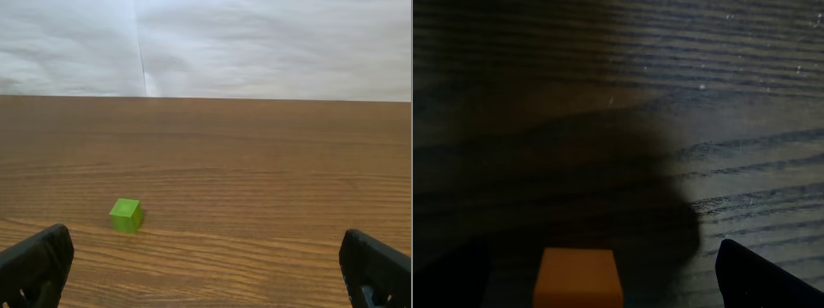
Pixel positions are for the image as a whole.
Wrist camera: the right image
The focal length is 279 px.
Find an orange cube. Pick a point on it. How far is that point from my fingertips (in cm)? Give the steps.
Where the fingertips would meet: pixel (600, 257), depth: about 9.6 cm
Orange cube: pixel (577, 275), depth: about 8.5 cm
Forward = object depth - fingertip depth = 8.5 - 9.6 = -1.1 cm
Right of the fingertips: about -0.7 cm
Down from the fingertips: about 0.1 cm
Distance = sqrt(forward^2 + right^2 + down^2) = sqrt((-1.1)^2 + (-0.7)^2 + 0.1^2) = 1.3 cm
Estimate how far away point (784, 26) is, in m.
0.099
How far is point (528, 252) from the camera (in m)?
0.102
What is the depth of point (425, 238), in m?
0.099
